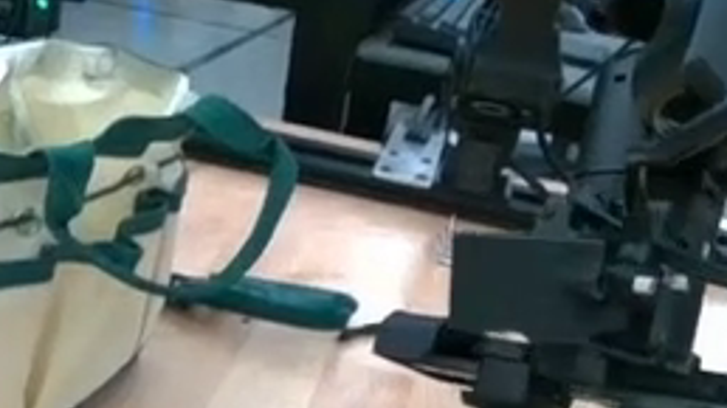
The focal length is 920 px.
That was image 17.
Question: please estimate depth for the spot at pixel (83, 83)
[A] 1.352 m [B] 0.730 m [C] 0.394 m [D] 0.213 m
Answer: [C] 0.394 m

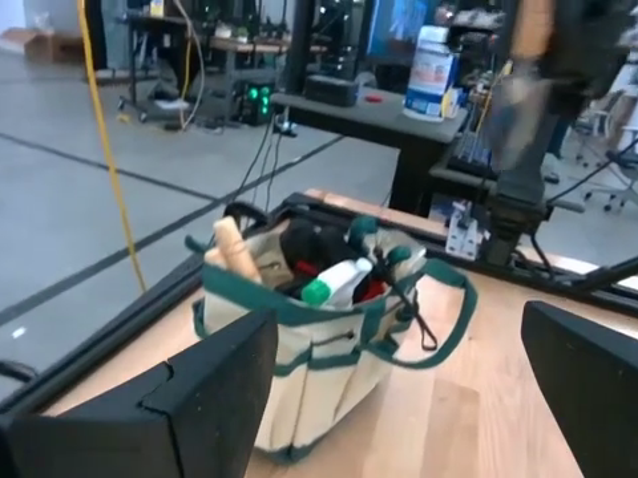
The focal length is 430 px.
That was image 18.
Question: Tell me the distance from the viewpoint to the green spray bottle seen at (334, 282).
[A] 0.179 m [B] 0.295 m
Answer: [B] 0.295 m

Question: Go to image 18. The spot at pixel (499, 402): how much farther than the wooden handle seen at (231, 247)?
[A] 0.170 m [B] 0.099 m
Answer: [B] 0.099 m

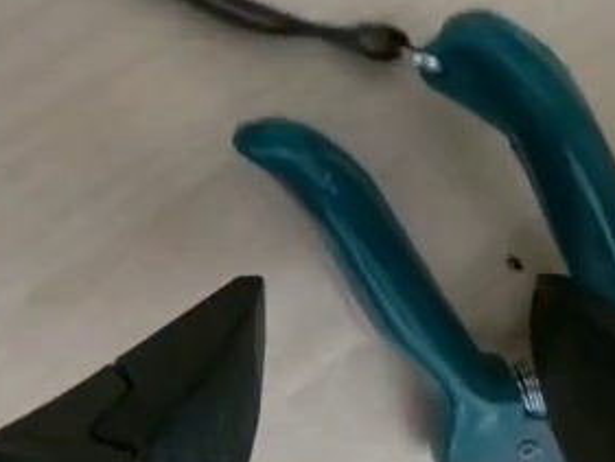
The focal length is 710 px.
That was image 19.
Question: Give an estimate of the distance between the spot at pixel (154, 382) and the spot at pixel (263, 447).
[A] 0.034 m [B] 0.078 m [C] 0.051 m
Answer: [B] 0.078 m

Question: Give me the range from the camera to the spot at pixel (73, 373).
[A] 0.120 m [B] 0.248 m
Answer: [A] 0.120 m

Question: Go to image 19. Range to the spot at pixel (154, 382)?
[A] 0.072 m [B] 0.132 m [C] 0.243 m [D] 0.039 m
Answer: [A] 0.072 m

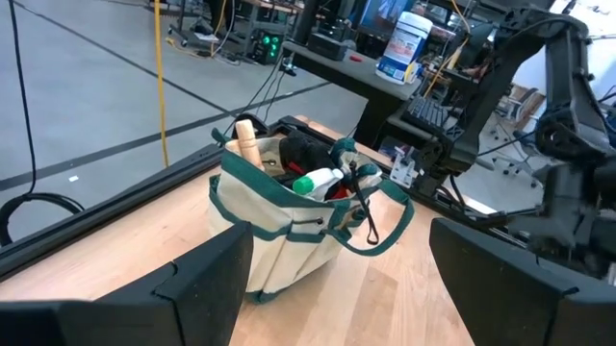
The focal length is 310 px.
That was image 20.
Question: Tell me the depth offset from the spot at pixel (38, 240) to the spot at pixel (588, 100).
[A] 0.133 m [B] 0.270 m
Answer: [A] 0.133 m

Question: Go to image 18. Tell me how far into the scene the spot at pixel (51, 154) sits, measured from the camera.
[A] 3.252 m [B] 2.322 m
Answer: [A] 3.252 m

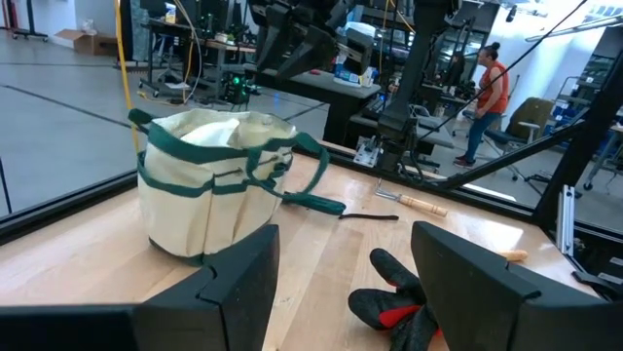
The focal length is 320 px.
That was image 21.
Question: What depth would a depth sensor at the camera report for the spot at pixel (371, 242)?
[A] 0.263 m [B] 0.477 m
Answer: [B] 0.477 m

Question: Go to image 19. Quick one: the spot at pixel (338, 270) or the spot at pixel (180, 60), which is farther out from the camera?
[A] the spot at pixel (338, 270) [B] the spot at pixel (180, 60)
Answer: [A] the spot at pixel (338, 270)

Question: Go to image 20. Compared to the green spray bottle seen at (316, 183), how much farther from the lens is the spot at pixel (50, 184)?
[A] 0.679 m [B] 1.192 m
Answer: [B] 1.192 m

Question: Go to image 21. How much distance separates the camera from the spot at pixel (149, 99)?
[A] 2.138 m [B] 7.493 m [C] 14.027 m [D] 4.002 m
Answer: [D] 4.002 m

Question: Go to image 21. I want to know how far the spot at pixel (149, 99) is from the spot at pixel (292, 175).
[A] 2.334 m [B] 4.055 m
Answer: [B] 4.055 m

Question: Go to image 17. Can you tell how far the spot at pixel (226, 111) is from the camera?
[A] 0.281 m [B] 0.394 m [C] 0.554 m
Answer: [B] 0.394 m

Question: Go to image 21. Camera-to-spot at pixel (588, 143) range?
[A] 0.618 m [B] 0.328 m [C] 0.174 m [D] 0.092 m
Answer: [A] 0.618 m

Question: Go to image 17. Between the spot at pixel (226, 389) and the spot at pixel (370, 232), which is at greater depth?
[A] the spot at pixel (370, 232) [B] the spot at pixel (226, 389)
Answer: [A] the spot at pixel (370, 232)

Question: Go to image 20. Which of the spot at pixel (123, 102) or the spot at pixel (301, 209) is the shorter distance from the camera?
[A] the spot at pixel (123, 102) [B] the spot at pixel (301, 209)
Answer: [B] the spot at pixel (301, 209)

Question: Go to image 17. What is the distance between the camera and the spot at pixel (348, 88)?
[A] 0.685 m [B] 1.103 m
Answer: [B] 1.103 m

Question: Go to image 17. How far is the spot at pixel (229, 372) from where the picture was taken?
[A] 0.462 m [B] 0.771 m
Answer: [A] 0.462 m

